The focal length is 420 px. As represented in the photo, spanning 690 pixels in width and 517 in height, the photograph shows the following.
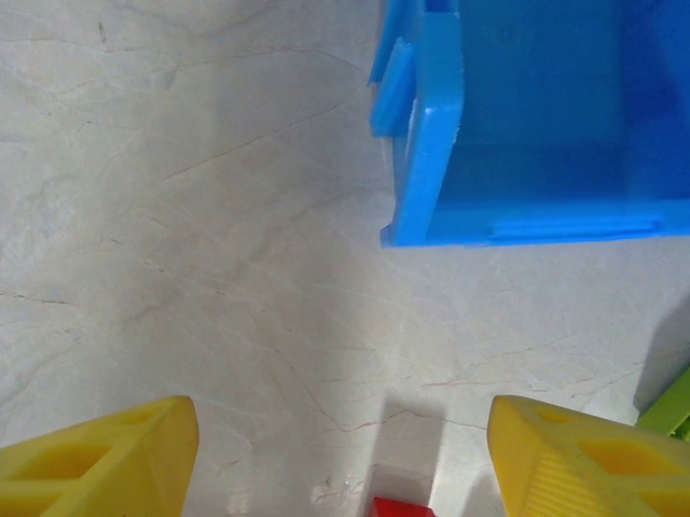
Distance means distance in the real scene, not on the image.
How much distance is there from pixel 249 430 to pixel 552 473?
18.0 centimetres

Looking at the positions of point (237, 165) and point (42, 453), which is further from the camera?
point (237, 165)

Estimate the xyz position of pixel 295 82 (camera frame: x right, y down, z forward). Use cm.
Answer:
(-2.2, -9.3, 22.1)

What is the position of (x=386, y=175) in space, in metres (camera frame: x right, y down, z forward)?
(0.025, -0.045, 0.224)

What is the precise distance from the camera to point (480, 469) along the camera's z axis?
0.226 metres

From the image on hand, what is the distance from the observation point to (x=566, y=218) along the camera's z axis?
0.568 ft

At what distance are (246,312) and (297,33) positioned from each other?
0.149m

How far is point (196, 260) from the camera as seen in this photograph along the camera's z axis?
218 mm

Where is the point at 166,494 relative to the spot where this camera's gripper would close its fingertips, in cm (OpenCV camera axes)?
(-3.3, 0.9, -1.5)

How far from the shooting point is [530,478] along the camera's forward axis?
74 millimetres

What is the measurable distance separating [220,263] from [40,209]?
0.095 m

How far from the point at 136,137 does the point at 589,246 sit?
0.813 feet

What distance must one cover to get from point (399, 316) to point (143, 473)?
0.167m

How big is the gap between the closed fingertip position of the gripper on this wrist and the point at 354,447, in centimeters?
14.4

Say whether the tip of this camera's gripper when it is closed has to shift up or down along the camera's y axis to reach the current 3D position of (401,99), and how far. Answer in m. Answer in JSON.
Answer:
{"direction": "up", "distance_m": 0.097}

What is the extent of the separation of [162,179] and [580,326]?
23.6 cm

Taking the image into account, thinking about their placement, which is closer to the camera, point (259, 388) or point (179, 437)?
point (179, 437)

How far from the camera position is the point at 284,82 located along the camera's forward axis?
0.221 metres

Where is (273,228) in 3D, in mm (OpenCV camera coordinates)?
(-34, -16, 220)

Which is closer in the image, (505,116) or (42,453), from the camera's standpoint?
(42,453)

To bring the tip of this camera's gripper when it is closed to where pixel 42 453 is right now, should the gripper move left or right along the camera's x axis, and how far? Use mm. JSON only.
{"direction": "left", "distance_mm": 48}

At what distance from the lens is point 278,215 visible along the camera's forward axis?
0.723 feet

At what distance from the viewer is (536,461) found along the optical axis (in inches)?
2.85

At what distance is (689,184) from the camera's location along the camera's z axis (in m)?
0.191

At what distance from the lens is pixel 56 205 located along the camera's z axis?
214 millimetres
